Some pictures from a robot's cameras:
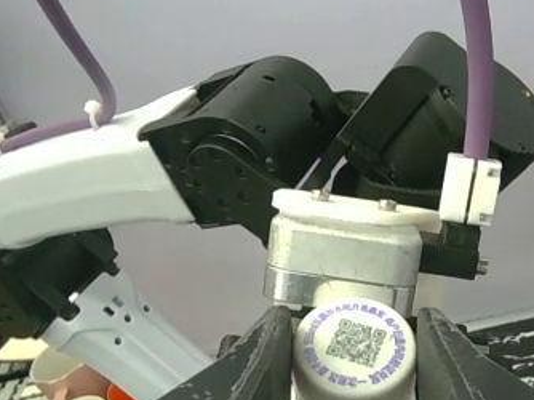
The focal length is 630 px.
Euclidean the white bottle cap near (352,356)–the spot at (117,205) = 0.235 m.
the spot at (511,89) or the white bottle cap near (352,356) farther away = The spot at (511,89).
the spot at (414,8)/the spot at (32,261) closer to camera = The spot at (32,261).
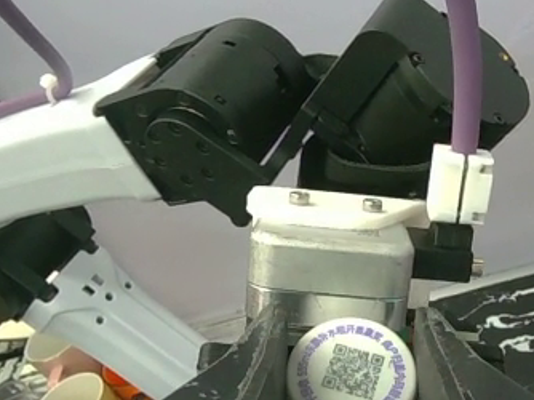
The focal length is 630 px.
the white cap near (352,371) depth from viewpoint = 0.123 m.
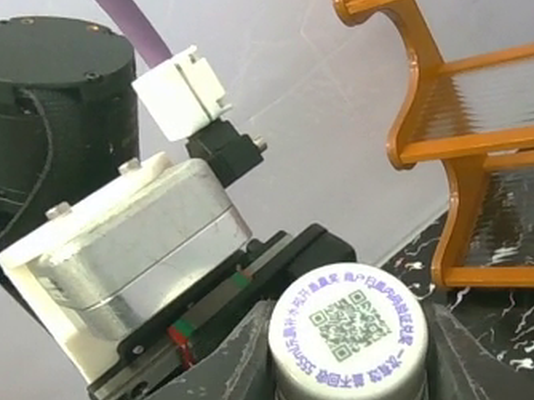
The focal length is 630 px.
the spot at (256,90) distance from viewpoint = 0.664 m.
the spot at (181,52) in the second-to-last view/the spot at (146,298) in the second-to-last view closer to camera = The spot at (181,52) in the second-to-last view.
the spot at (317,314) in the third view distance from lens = 0.117 m.
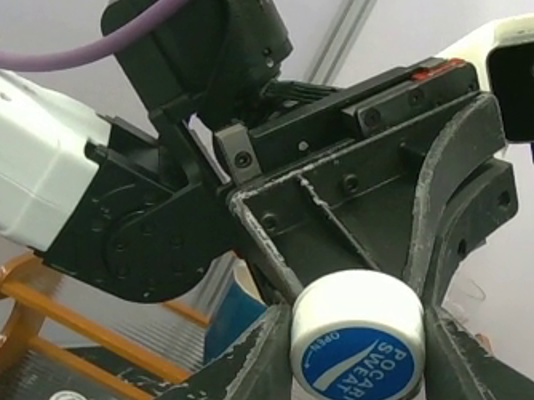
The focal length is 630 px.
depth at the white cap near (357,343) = 0.128 m.
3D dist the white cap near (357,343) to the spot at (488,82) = 0.153 m.
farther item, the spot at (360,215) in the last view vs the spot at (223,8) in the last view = The spot at (223,8) in the last view.
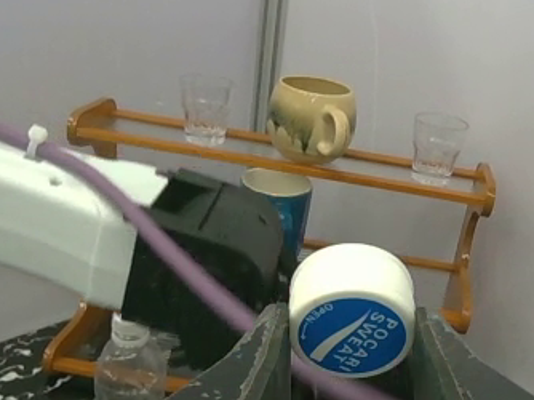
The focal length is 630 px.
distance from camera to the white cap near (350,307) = 0.129 m.
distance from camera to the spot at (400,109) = 0.886 m.
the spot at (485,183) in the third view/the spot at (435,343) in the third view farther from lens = The spot at (485,183) in the third view.
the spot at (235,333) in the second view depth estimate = 0.826 m.
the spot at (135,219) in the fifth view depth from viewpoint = 0.290 m.
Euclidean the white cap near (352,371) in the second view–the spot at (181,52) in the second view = 0.226 m.
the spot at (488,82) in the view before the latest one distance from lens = 0.241 m.
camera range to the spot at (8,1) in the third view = 0.574 m.
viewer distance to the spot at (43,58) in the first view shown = 0.689 m.
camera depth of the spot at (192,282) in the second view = 0.841 m.
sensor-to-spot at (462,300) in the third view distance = 0.614 m.
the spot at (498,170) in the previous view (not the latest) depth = 0.220 m.
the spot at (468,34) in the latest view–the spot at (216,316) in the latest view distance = 0.625 m.
